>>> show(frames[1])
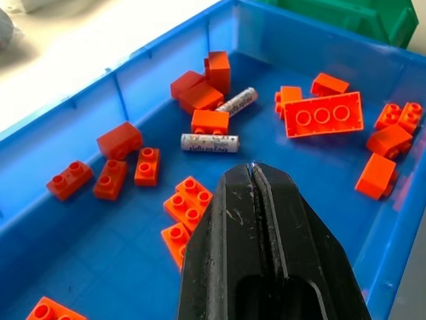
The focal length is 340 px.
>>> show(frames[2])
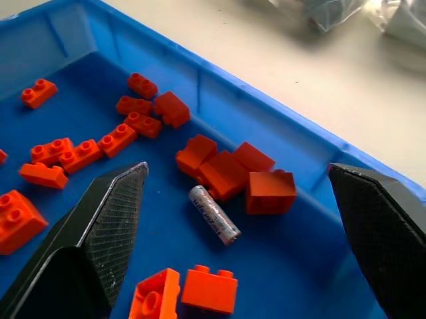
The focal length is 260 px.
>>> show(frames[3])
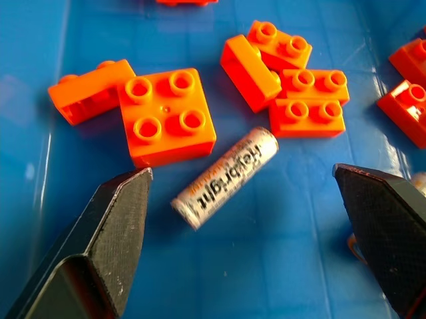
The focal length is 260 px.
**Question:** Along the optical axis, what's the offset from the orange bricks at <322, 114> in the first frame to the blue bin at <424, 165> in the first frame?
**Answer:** -7.4 centimetres

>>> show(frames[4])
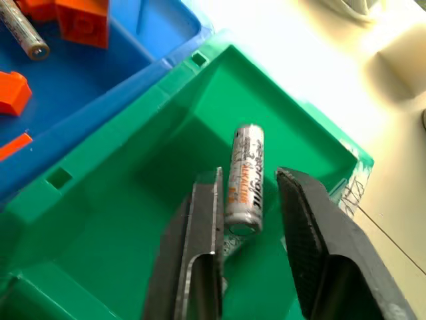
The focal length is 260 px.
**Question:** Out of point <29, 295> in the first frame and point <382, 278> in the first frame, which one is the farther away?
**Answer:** Point <29, 295> in the first frame

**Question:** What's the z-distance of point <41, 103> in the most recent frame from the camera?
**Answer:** 16.9 centimetres

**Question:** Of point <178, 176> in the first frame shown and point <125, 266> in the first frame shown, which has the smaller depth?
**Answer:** Point <125, 266> in the first frame shown

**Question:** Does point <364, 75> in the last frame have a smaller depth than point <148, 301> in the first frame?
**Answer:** No

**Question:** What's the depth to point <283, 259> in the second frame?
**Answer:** 17.0 centimetres

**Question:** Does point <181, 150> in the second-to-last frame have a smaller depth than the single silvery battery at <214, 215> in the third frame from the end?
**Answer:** Yes

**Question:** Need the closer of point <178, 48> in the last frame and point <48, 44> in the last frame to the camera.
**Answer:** Point <178, 48> in the last frame

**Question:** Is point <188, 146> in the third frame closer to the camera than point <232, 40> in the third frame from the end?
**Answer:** Yes

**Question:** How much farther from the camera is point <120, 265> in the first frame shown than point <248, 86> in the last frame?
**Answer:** 4.7 centimetres

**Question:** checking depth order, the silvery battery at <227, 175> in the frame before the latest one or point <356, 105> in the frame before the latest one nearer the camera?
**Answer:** The silvery battery at <227, 175> in the frame before the latest one

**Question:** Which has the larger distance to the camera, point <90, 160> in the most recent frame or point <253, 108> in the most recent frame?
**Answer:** Point <253, 108> in the most recent frame

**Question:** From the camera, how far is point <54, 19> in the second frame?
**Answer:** 25.1 centimetres

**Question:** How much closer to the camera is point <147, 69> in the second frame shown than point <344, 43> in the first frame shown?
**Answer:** 4.8 centimetres

